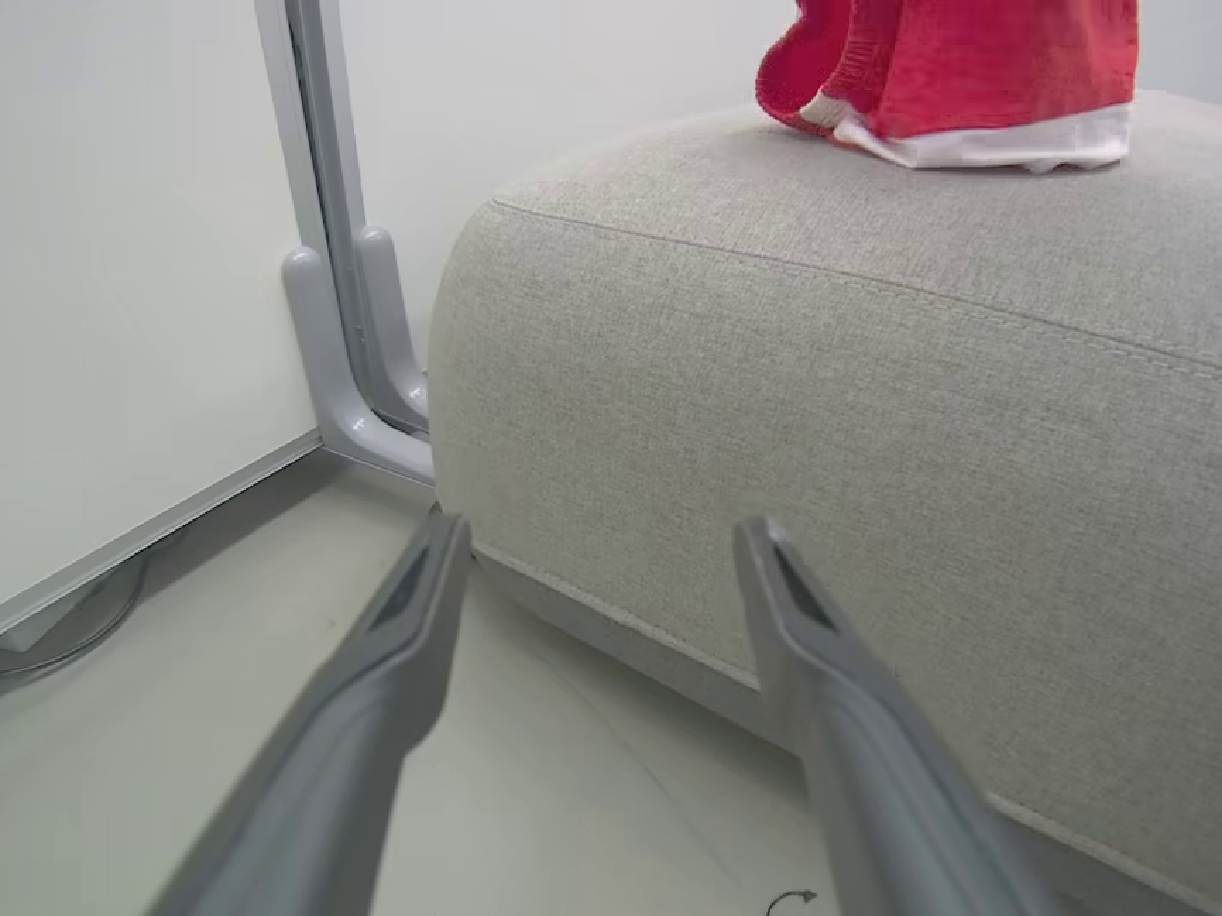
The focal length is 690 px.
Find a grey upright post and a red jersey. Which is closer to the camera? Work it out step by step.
Grey upright post: at (340, 325), depth ≈ 62.7 cm
Red jersey: at (963, 71), depth ≈ 31.0 cm
Compare the depths: 31.0 < 62.7
Closer: red jersey
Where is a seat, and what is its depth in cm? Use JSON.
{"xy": [991, 467], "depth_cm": 25.9}
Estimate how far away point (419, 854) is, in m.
0.414
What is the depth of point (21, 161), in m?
0.385
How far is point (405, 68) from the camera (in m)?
0.597
